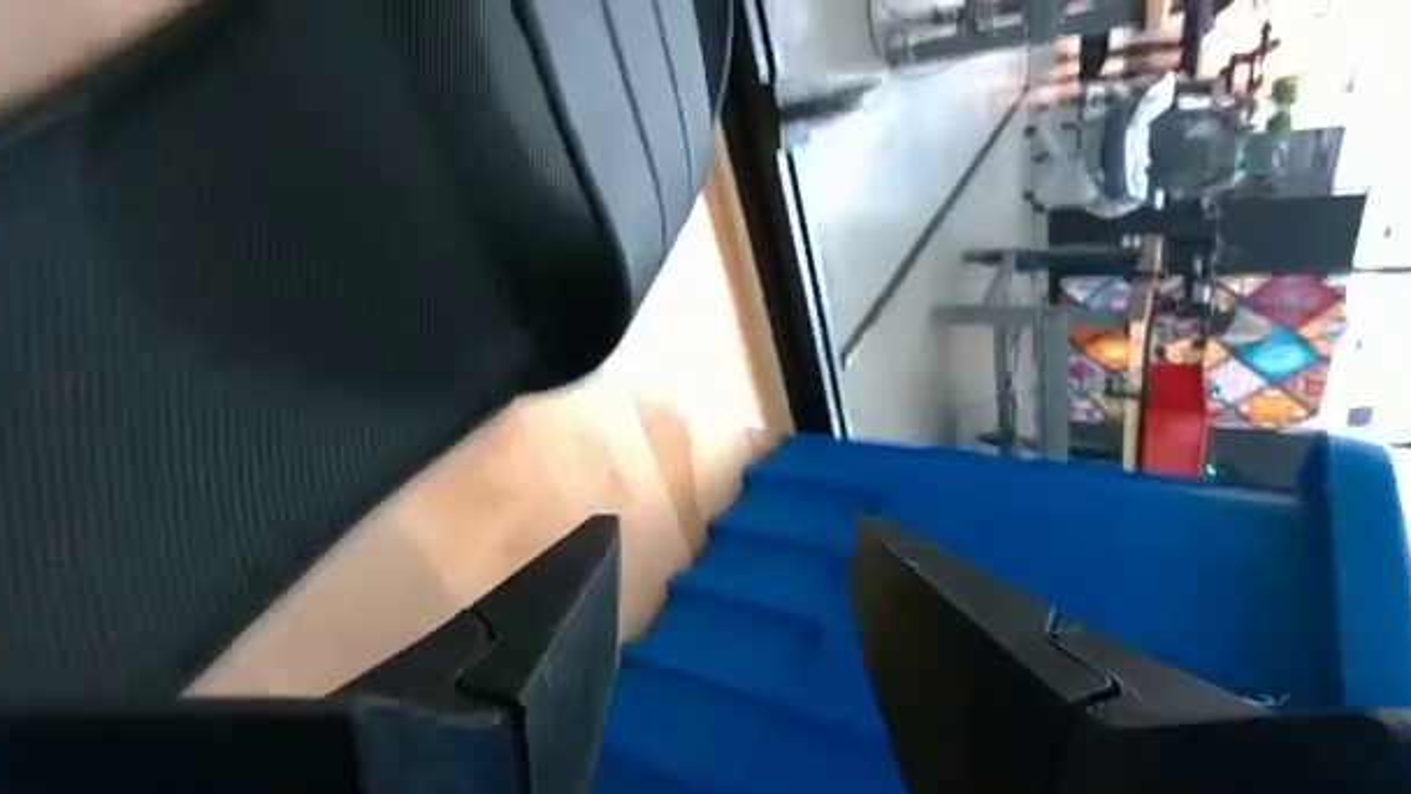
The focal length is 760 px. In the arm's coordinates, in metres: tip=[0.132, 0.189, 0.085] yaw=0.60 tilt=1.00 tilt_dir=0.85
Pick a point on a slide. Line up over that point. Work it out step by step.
Slide: pixel (240, 305)
Where the gripper would land: (399, 485)
Gap right in the picture ≈ -0.029 m
Gap up in the picture ≈ 0.037 m
Picture right, in the arm's axes = (cos(yaw), sin(yaw)) = (cos(0.60), sin(0.60)) = (0.825, 0.565)
Picture up, in the arm's axes = (-sin(yaw), cos(yaw)) = (-0.565, 0.825)
Move = gap right × picture right + gap up × picture up = -0.029 × (0.825, 0.565) + 0.037 × (-0.565, 0.825) = (-0.045, 0.014) m
Target = tip + move = (0.132, 0.189) + (-0.045, 0.014) = (0.087, 0.203) m
Distance to move = √((-0.045)² + 0.014²) = 0.047 m
Already lined up (within 0.02 m)? 0.047 ≥ 0.02, so no
